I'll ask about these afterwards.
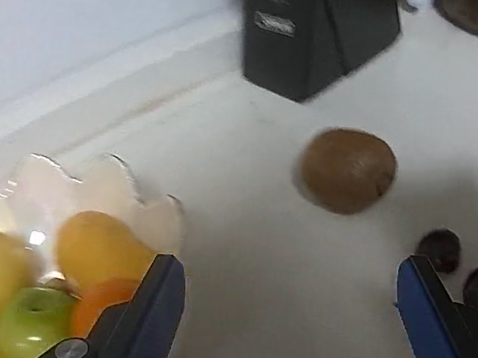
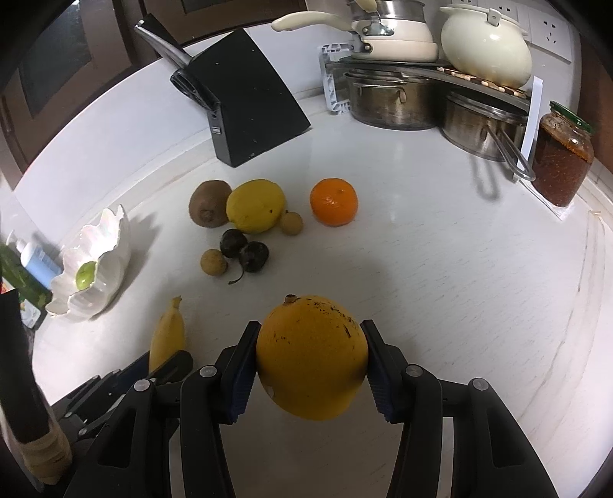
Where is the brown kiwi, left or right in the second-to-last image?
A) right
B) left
A
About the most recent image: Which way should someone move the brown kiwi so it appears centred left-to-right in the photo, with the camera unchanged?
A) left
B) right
B
